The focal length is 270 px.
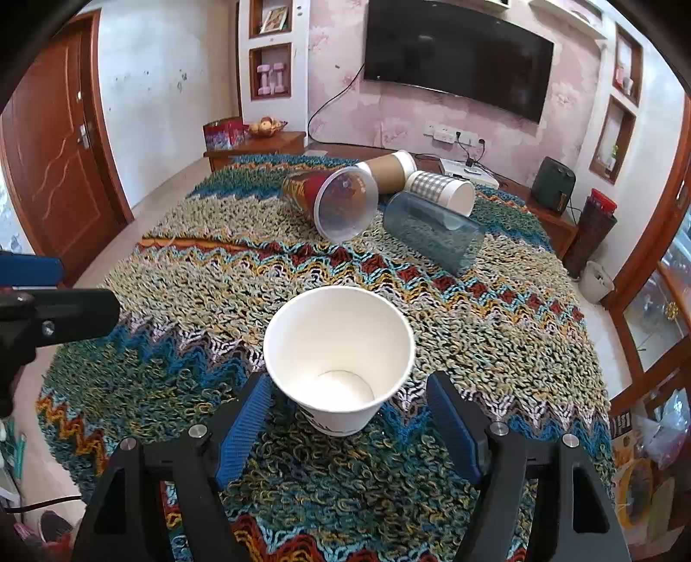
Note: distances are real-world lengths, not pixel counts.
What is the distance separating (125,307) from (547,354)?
0.472 m

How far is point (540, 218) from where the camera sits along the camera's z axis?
114.9 cm

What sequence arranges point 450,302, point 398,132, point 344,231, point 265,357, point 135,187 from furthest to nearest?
point 135,187 → point 398,132 → point 344,231 → point 450,302 → point 265,357

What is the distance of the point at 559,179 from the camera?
40.67 inches

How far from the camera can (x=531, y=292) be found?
268 mm

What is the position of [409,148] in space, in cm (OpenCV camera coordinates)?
(37.6, -98.2, 143.2)

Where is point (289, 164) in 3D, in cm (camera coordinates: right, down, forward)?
(-12.4, -28.9, 48.5)

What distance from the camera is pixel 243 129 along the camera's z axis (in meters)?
1.168

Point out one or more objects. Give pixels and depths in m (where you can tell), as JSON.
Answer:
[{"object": "checked cup", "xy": [441, 190], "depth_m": 0.310}, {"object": "blue-grey tumbler", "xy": [432, 234], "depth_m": 0.263}, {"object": "white paper cup", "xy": [338, 359], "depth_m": 0.190}, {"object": "red-printed clear cup", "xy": [332, 201]}, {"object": "brown paper cup", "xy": [389, 169], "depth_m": 0.351}, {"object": "knitted cloth", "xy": [215, 277], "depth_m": 0.264}]

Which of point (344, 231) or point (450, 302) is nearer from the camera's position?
point (450, 302)

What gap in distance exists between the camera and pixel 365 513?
5.31 inches

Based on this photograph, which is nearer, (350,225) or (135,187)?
(350,225)

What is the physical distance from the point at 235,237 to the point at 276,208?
8.3cm

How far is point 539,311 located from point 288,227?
1.073 feet

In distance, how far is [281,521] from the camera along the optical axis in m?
0.127

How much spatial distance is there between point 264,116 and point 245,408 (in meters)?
1.808

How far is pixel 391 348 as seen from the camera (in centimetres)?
14.8

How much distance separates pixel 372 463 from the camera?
0.158 meters
